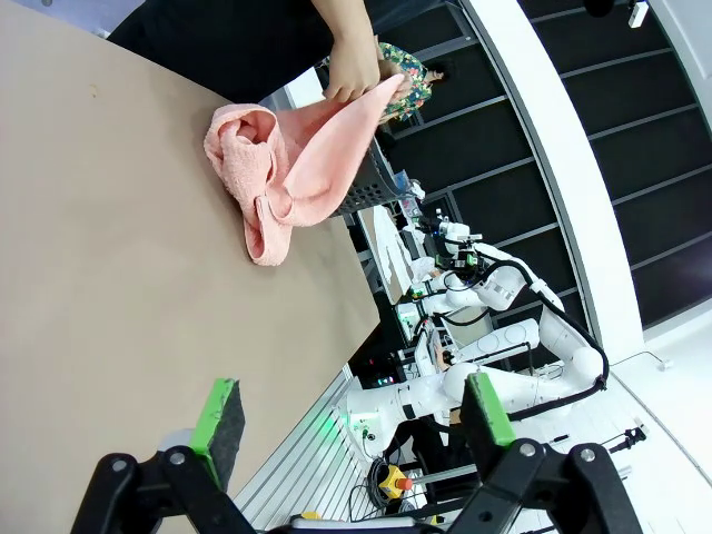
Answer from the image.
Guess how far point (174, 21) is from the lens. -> 0.55 meters
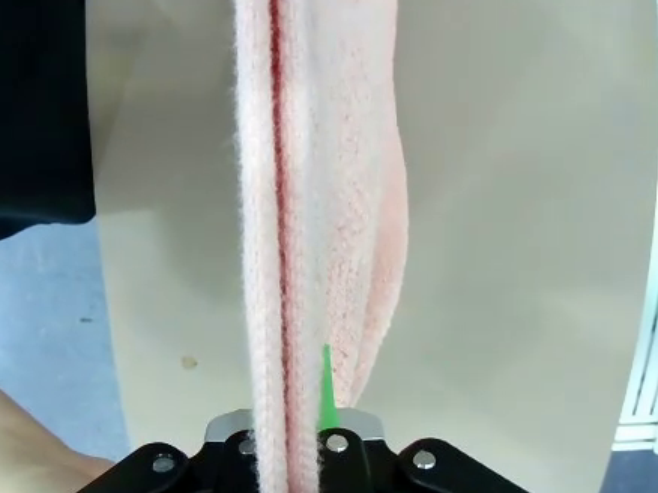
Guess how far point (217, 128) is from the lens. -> 0.53 meters
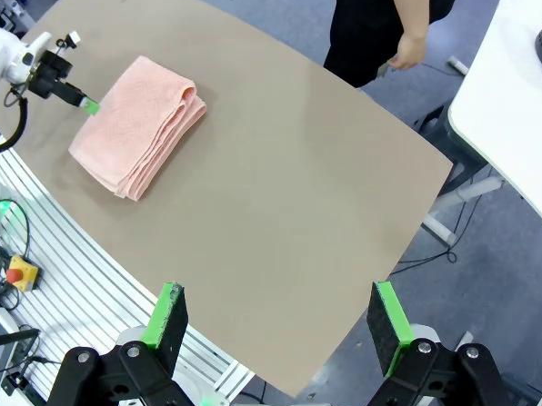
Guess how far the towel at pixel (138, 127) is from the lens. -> 0.60 meters
